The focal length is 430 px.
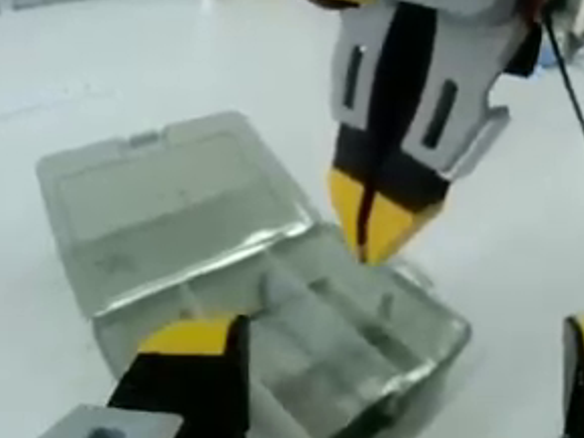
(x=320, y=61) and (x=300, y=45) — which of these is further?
(x=300, y=45)

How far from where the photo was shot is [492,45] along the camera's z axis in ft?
0.381

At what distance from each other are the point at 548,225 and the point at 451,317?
222 mm

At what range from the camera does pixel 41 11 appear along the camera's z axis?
839mm

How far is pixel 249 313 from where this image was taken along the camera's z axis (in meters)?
0.269

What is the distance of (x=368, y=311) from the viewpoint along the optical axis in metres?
0.272

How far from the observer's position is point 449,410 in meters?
0.222

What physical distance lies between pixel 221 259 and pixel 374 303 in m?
0.098

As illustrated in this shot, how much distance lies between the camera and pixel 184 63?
612 millimetres

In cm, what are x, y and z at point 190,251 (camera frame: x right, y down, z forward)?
(-6.2, 2.1, 25.7)

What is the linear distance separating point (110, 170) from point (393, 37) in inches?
8.18

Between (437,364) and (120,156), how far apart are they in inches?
9.19

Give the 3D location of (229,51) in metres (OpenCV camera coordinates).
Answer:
(-0.113, -0.270, 0.671)

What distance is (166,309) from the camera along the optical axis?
222mm

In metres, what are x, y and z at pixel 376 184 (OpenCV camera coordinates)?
(0.035, -0.014, 0.175)

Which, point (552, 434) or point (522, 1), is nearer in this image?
point (522, 1)

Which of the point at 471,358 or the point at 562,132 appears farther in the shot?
the point at 562,132

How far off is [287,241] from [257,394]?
10.7 cm

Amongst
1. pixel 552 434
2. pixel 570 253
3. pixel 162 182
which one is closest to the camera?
pixel 552 434

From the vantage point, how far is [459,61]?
0.128 m

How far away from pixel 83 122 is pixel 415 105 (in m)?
0.412

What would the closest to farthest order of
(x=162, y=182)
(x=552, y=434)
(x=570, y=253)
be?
1. (x=552, y=434)
2. (x=162, y=182)
3. (x=570, y=253)

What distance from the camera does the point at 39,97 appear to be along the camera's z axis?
48.2 cm
